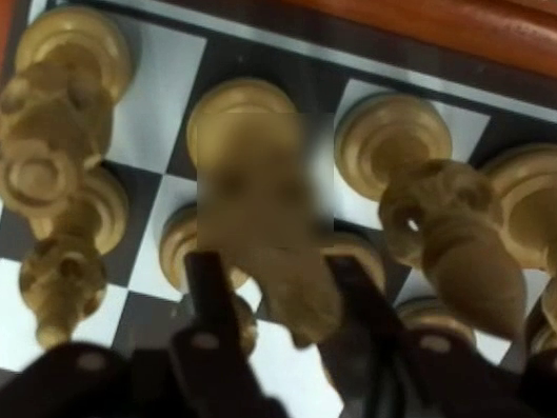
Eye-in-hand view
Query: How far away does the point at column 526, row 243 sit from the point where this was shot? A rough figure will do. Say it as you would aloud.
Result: twenty-one centimetres
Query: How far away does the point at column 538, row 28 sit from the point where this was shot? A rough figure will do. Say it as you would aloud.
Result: twenty-one centimetres
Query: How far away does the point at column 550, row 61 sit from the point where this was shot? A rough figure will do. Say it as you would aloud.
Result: twenty-two centimetres
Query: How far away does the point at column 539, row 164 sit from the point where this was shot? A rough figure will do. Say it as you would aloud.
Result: twenty-one centimetres
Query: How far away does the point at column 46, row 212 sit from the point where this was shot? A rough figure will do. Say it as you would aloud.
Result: thirteen centimetres
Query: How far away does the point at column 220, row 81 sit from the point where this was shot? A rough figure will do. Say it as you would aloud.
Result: twenty centimetres
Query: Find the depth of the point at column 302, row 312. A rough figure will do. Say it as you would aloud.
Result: fourteen centimetres
